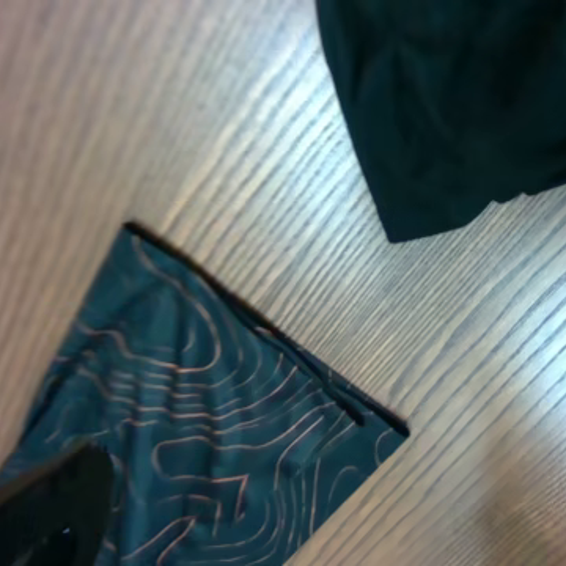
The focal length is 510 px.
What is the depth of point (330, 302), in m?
0.30
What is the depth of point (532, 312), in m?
0.28
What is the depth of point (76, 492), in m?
0.08
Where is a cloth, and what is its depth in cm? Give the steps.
Pixel: (242, 437)
Opposite edges: (60, 350), (309, 537)
Apparent size = sqrt((309 - 60)^2 + (537 - 350)^2) = 311 px
Physical size ≈ 21.1 cm
Depth = focal length * physical size / apparent size = 510 * 21.1 / 311 = 34.6 cm
